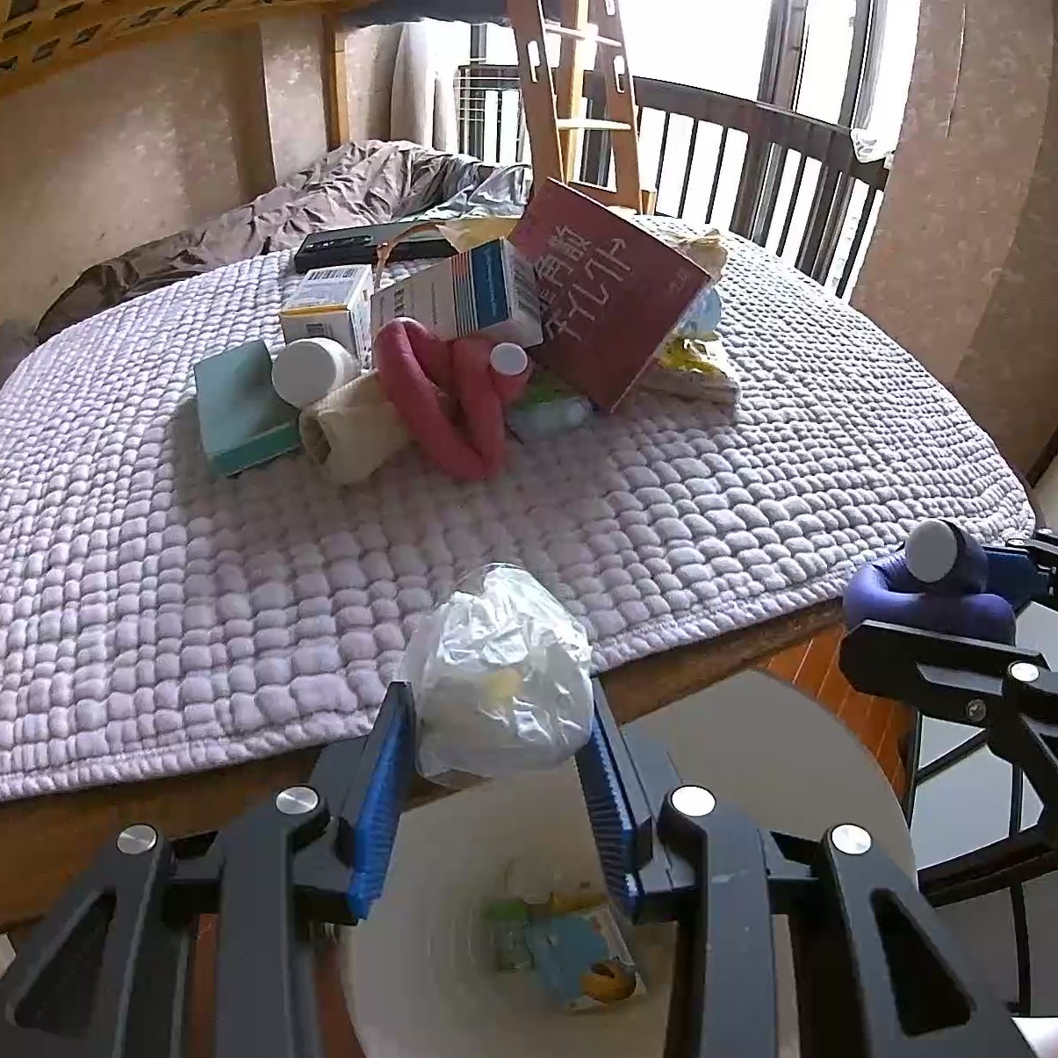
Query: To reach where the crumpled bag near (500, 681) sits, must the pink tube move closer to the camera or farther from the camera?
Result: closer
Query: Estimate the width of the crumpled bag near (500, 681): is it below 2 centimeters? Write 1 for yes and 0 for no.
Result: 0
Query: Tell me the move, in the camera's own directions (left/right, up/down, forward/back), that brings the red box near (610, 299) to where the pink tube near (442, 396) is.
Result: 6.9 centimeters left, 4.9 centimeters down, 0.8 centimeters back
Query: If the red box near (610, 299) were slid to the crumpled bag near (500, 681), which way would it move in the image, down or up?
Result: down
